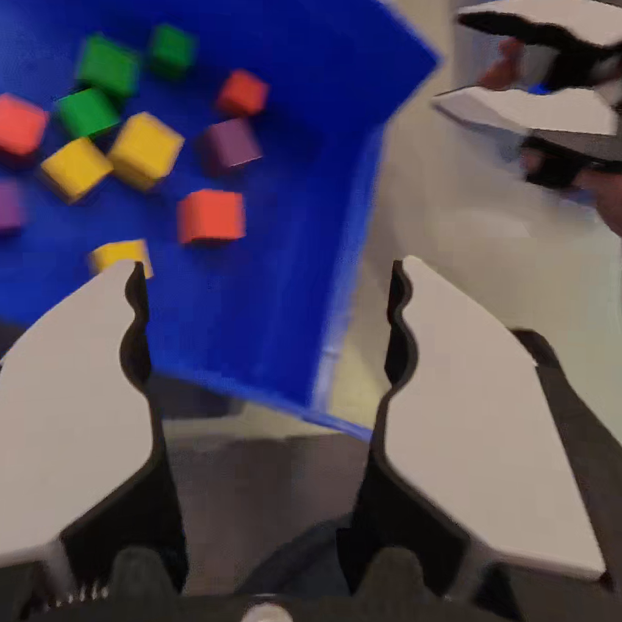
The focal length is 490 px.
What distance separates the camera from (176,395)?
0.27m

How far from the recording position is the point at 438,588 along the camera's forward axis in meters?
0.07

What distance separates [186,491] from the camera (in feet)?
0.87

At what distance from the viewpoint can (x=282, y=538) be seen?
30.1 centimetres

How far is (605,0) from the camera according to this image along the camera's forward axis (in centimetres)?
28.4

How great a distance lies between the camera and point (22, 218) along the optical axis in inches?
8.81

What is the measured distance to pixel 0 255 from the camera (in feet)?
0.71
